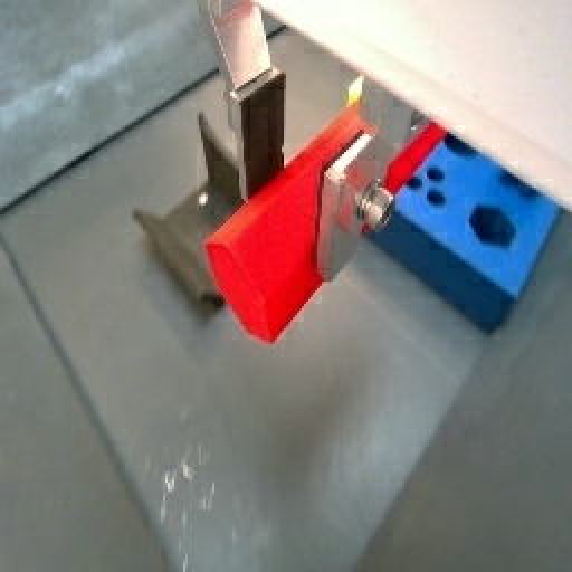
Is the point at x=309, y=367 nearer the camera than the point at x=465, y=117 is? (yes/no)
no
The point at x=568, y=311 to the point at x=465, y=117, how far? (Unit: centimetres) Just the number.
31.2
What's the distance to the point at x=396, y=128 from the camera position? (Unit: centimetres) Just the number.
9.9
Estimate how far from the lens the point at x=229, y=213 is. (Unit: centimetres) Just the number.
40.6
what is distance of the point at x=41, y=229 to the camera
(Unit: centimetres) Just the number.
41.7
Quick check: how far is the point at x=41, y=229 from the point at x=396, y=128? (Unit: centimetres) Just the number.
45.2
Could you work out the distance between the point at x=309, y=367 and the point at x=229, y=213? (Unit: centimetres) Just the number.
16.9
